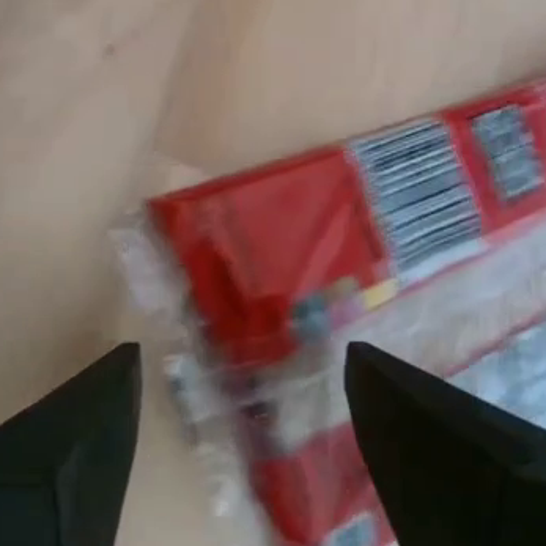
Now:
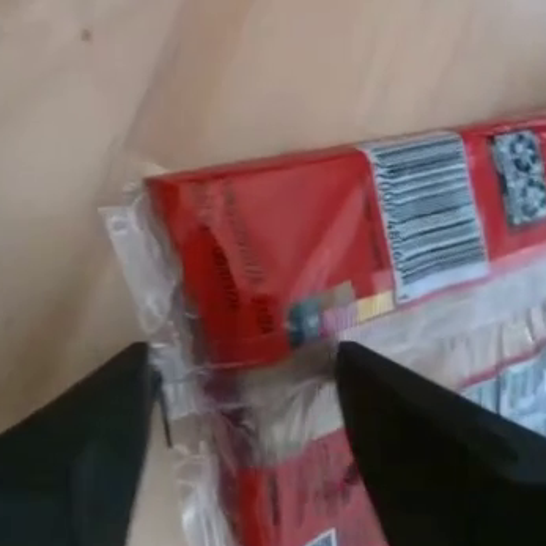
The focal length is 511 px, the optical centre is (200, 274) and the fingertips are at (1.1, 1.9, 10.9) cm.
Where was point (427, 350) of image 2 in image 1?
[436, 329]
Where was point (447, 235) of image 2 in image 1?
[441, 217]
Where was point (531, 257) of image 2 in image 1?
[528, 226]
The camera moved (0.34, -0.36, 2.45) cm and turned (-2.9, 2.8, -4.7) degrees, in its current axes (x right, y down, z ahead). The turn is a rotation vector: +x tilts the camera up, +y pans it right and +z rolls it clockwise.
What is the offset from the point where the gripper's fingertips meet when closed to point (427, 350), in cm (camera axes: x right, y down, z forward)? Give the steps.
In image 1: (436, 329)
Lens distortion: small
Corrected for the turn = (436, 329) rotated by (2.9, -2.8, 4.7) degrees = (401, 320)
Parallax in y = 320 - 350 = -30 px
Pixels from centre = 320 - 274 = 46 px
Depth = (focal length * move down - pixels from centre * move ahead) / parallax = (511 * (-0.36) - 46 * 2.45) / (-30) = (-183.96 - 112.7) / (-30) = -296.66 / (-30) = 9.9 cm
Right of the camera = (x - centre x) * depth / focal length = (427 - 200) * 9.9 / 511 = 4.4 cm
Down from the camera = (y - centre y) * depth / focal length = (350 - 274) * 9.9 / 511 = 1.5 cm
From the fingertips = (right, down, depth) - fingertips = (4.4, 1.5, 9.9) - (1.1, 1.9, 10.9) = (3.3, -0.4, -1.0) cm
Is that point where the fingertips would close? maybe
